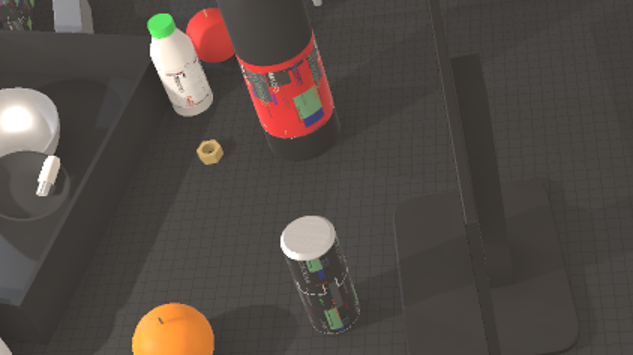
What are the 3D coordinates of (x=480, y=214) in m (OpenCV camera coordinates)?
(0.152, 0.035, 1.026)

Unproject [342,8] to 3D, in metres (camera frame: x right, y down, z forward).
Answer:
(0.035, -0.224, 1.463)

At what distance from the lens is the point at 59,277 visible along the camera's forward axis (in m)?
1.210

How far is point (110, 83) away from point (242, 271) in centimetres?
38.4

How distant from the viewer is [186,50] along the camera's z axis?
1.324 meters

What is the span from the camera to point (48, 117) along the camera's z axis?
1391 mm

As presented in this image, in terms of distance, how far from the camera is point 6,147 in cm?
141.2

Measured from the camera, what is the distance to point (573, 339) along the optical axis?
105.6 cm

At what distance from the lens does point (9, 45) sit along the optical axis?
1.473 meters

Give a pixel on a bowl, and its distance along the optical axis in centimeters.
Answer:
[21,186], 128.8 centimeters

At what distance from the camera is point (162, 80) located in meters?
1.354

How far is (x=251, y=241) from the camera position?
123.5 centimetres
